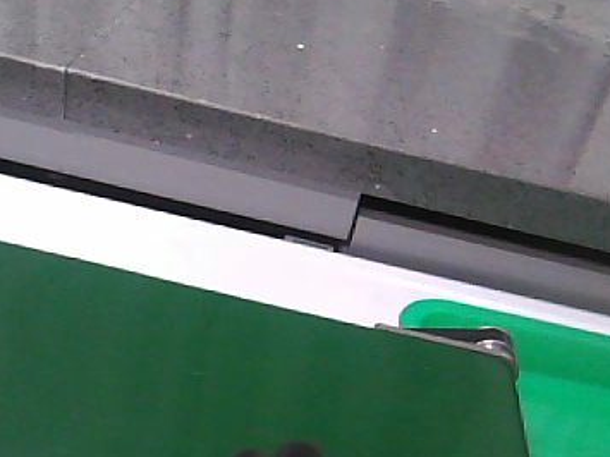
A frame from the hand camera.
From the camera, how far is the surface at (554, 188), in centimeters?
59.5
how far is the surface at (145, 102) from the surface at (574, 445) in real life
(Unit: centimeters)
36.1
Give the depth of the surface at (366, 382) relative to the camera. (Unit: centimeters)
41.4
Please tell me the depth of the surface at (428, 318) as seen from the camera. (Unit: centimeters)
54.5
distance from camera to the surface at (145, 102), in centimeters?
59.5
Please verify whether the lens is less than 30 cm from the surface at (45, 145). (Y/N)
N
